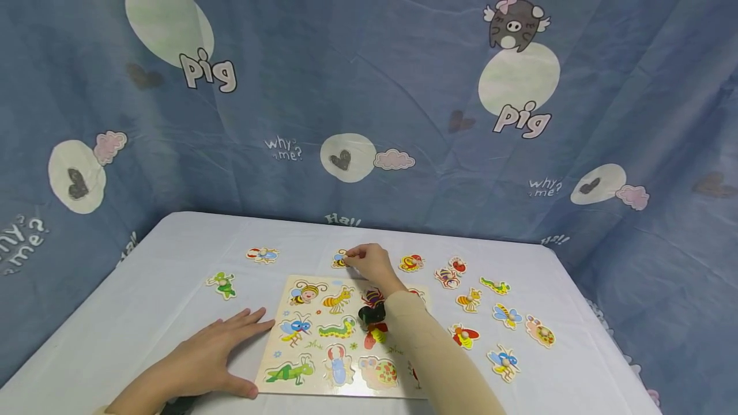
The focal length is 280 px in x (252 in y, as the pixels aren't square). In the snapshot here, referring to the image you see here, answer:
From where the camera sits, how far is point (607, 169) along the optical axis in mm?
647

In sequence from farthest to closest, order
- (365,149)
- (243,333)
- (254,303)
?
1. (365,149)
2. (254,303)
3. (243,333)

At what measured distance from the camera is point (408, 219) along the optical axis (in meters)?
0.75

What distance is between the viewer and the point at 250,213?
0.74 metres

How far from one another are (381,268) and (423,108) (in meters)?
0.36

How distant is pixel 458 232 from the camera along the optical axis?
771 mm

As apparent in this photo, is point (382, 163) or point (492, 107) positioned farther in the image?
point (382, 163)

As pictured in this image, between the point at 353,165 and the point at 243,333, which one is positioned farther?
the point at 353,165

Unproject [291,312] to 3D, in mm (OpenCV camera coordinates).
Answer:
(-161, 216, 516)

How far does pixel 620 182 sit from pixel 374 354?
2.318 feet

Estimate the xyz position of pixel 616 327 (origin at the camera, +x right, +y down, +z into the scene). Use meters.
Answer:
(0.543, 0.306, 0.636)

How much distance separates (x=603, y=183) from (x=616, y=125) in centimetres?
16.6

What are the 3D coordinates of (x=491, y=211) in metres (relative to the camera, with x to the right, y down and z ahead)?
(0.288, 0.011, 0.714)

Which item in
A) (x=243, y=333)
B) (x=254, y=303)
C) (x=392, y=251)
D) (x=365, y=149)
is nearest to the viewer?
(x=243, y=333)

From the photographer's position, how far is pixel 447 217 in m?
0.74

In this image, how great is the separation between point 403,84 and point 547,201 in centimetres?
46.6

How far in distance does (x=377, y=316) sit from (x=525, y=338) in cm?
29.5

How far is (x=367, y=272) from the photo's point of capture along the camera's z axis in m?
0.53

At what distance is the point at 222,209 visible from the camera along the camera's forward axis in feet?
2.40

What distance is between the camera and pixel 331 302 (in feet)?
1.79

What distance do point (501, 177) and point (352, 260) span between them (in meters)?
0.41

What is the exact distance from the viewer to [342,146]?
1.912 feet

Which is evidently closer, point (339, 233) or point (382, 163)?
point (382, 163)
